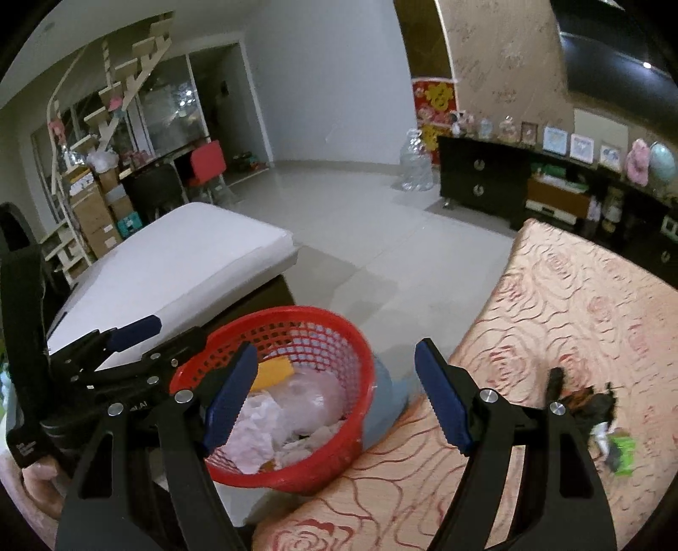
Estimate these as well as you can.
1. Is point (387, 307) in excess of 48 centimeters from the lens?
yep
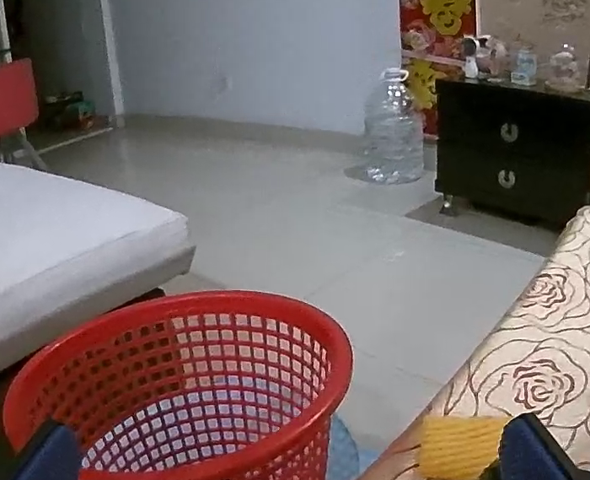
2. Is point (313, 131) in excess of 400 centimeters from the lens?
nope
